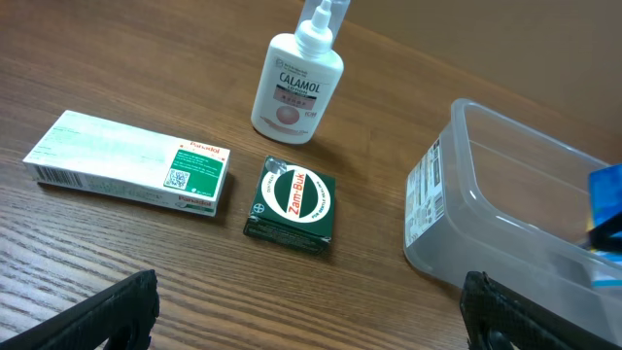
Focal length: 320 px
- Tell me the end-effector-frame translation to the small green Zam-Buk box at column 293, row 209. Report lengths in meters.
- Left by 0.013 meters, then down by 0.052 meters, then forward by 0.127 meters
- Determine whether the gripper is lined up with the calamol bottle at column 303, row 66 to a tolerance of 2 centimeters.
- No
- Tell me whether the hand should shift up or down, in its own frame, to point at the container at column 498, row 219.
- Down
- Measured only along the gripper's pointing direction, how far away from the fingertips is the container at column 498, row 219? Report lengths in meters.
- About 0.078 meters
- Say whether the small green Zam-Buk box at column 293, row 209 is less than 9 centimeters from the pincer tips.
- No
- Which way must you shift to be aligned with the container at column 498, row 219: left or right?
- Right
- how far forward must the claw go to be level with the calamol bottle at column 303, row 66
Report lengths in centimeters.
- About 18.5 centimeters
